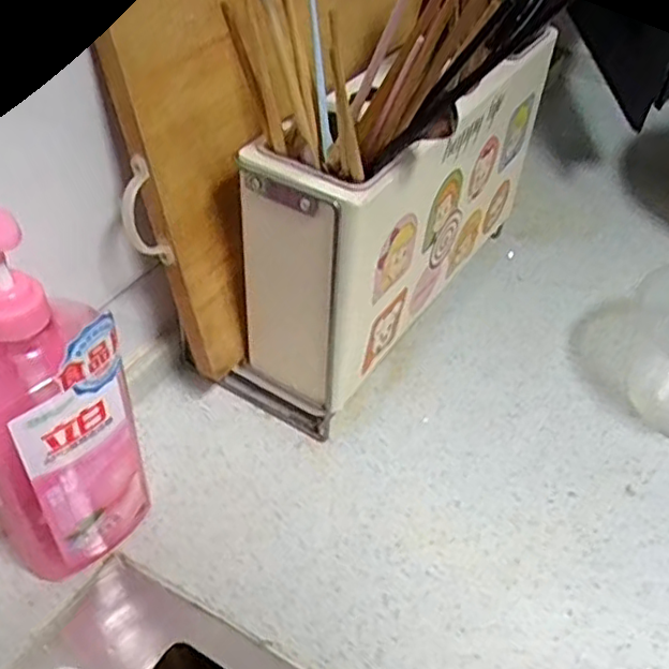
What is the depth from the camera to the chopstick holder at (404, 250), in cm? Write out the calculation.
Edge pixels: (551, 25), (239, 394)
Actual size parallel to the image plane ≈ 42.8 cm
Size in the image = sqrt((551 - 239)^2 + (394 - 25)^2) = 483 px
Focal length ≈ 710 px
Distance = focal length * actual size / size in the image = 710 * 42.8 / 483 = 62.9 cm
